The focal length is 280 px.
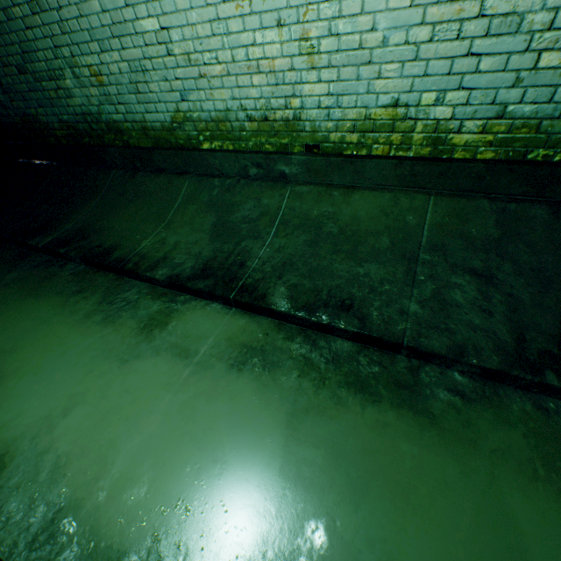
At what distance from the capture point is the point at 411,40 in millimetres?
1899

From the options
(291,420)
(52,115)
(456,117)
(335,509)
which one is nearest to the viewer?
(335,509)

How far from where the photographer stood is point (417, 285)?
78.4 inches

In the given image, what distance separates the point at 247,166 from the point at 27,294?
2.46 m

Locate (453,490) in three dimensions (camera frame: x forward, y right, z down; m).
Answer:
(1.25, 0.77, 0.94)

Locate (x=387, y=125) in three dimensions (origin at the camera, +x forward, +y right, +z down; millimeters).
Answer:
(2277, 865, -1256)

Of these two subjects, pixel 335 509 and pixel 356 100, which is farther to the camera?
pixel 356 100

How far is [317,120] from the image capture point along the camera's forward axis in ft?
8.10

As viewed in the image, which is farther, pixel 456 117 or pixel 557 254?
pixel 456 117

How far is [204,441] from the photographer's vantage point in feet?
4.98

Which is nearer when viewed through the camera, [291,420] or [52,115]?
[291,420]

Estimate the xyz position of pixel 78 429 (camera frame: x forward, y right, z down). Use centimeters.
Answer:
(164, -118, 87)

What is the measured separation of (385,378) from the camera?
168 centimetres

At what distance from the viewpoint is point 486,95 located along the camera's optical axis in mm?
1924

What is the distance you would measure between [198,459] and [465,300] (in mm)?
1873

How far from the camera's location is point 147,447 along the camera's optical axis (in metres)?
1.53

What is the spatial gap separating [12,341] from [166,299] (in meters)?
1.21

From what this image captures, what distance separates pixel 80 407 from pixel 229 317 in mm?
1073

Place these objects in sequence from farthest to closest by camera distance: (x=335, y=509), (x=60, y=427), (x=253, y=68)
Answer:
1. (x=253, y=68)
2. (x=60, y=427)
3. (x=335, y=509)

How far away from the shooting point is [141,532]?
126 centimetres

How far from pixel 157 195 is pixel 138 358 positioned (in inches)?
81.2

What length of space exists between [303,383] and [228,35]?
2792 millimetres

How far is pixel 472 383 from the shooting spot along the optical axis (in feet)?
5.25
